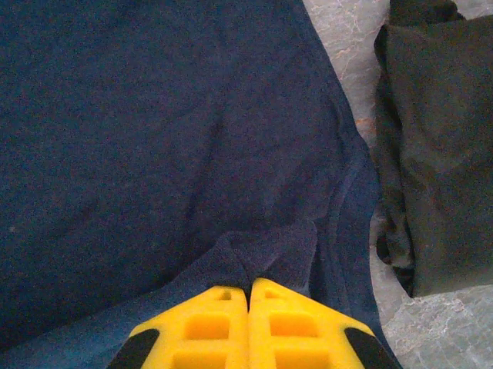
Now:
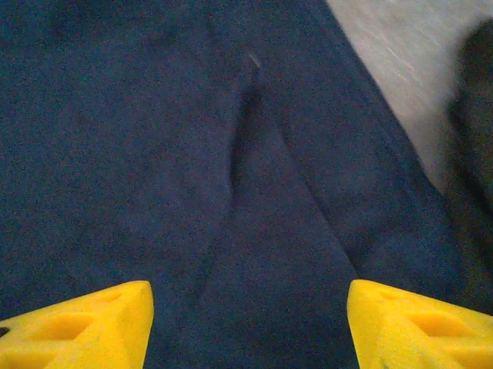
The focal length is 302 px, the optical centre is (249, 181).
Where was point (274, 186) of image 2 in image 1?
[242, 103]
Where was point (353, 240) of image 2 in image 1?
[301, 149]
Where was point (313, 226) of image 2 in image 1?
[271, 137]
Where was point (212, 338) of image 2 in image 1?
[184, 224]
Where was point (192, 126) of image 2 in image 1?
[176, 49]
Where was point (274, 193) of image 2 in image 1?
[241, 108]
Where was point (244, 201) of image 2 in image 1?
[217, 114]
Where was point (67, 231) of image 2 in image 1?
[60, 131]
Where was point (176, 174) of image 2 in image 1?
[161, 87]
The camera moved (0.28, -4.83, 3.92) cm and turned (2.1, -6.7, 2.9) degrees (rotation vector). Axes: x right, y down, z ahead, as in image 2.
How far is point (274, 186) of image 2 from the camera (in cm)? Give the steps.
Same point in image 1: (242, 103)
Lens distortion: small
With the camera's turn undone = (242, 103) rotated by (-2.1, 6.7, -2.9) degrees = (274, 114)
Shift in y = 114 - 186 = -72 px
Pixels from centre = 114 - 181 = -67 px
Depth = (focal length × move down - pixels from centre × move ahead) / shift = (302 × (-4.83) - (-67) × 3.92) / (-72) = (-1458.66 - (-262.64)) / (-72) = -1196.02 / (-72) = 16.6 cm
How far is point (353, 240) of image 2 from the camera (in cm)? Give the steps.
Same point in image 1: (301, 149)
Lens distortion: small
With the camera's turn undone = (301, 149) rotated by (-2.1, 6.7, -2.9) degrees = (337, 156)
Shift in y = 156 - 240 = -84 px
Pixels from centre = 156 - 181 = -25 px
Depth = (focal length × move down - pixels from centre × move ahead) / shift = (302 × (-4.83) - (-25) × 3.92) / (-84) = (-1458.66 - (-98)) / (-84) = -1360.66 / (-84) = 16.2 cm
